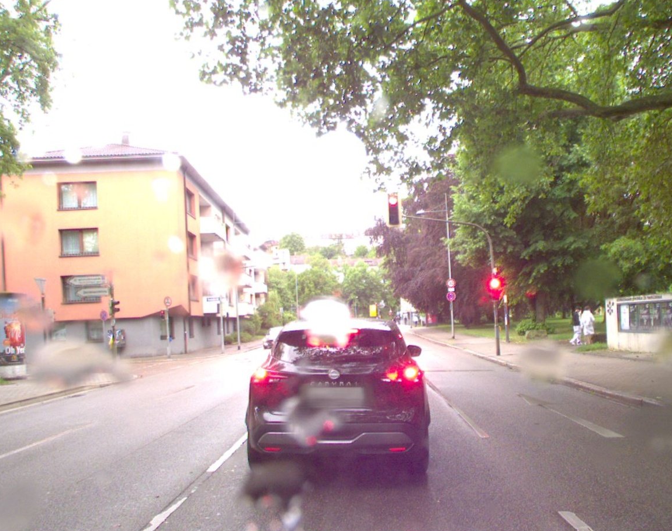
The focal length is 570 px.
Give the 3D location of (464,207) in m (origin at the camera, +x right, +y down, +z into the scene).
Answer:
(7.21, -3.15, 31.91)

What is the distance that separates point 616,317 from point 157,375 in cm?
1662

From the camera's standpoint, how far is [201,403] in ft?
36.8

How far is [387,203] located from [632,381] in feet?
42.8

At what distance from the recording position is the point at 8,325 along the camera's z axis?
835 inches

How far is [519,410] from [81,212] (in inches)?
1248

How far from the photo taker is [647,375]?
40.6ft

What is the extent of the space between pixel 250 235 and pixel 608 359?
2042 inches

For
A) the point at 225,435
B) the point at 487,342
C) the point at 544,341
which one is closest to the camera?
the point at 225,435

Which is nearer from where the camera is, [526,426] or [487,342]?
[526,426]

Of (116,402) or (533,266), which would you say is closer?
(116,402)

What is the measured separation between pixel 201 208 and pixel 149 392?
103 ft

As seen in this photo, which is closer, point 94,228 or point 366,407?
point 366,407

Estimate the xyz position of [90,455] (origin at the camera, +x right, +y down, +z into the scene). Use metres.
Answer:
(-3.08, 2.37, 7.03)

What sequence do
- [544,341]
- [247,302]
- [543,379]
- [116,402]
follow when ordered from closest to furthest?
[116,402] < [543,379] < [544,341] < [247,302]

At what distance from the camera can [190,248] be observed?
39.1 metres

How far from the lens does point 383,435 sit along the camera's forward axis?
5041 millimetres

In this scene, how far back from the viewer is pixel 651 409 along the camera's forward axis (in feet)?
30.2

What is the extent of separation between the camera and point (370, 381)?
5.17 meters

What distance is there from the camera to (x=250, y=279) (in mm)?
56578

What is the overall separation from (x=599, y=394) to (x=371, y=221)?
57305 mm

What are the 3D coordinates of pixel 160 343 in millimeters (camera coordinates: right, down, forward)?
(-10659, 4743, 34586)

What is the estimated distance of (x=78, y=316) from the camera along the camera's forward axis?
3412cm
